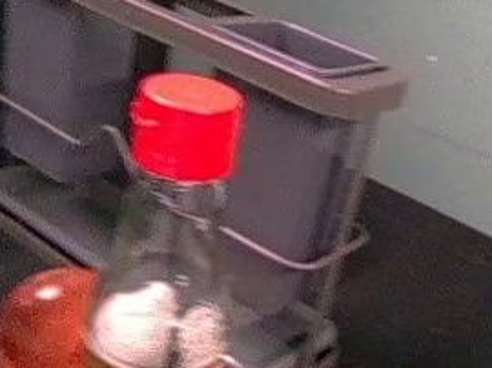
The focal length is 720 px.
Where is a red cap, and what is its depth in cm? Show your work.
Position in the image: (184, 117)
Opposite edges: (132, 120), (237, 134)
Span in pixels = √((237 - 132)² + (134 - 120)²) = 106 px
Actual span ≈ 2.9 cm
Depth = focal length · actual span / span in pixels = 720 · 2.9 / 106 = 19.7 cm
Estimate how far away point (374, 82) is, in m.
0.29
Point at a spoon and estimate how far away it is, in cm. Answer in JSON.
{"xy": [35, 332], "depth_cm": 32.9}
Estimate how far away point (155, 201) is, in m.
0.20
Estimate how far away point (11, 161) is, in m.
0.50
